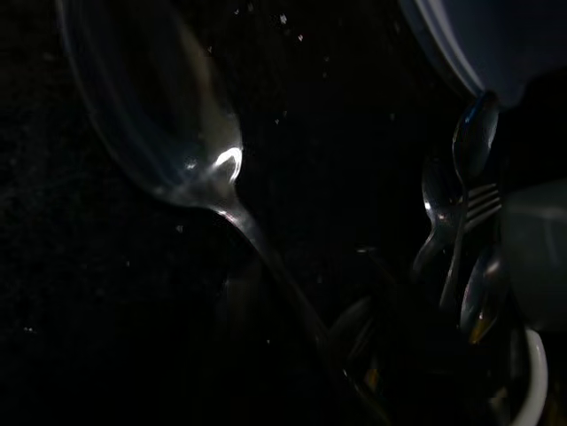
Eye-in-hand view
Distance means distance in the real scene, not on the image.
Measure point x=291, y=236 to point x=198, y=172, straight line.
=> 42 mm
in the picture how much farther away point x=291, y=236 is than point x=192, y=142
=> 28 mm
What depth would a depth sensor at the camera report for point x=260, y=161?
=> 135 mm
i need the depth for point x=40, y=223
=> 89 mm
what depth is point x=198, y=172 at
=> 96 mm
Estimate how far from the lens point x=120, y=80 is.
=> 84 mm
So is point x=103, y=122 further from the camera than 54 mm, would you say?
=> Yes
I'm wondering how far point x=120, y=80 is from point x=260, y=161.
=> 61 mm
